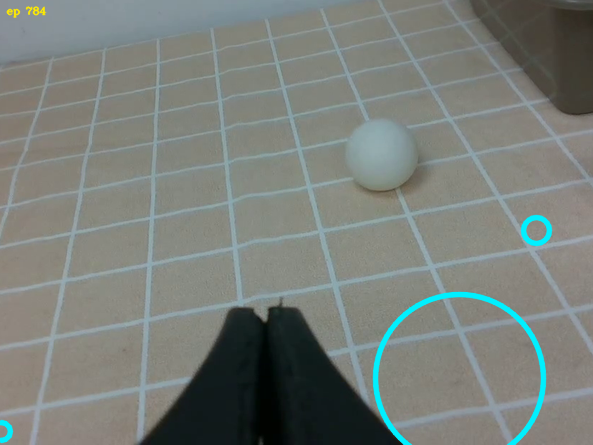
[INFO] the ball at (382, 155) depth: 13.5 inches
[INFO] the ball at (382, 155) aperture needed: 1.5 inches
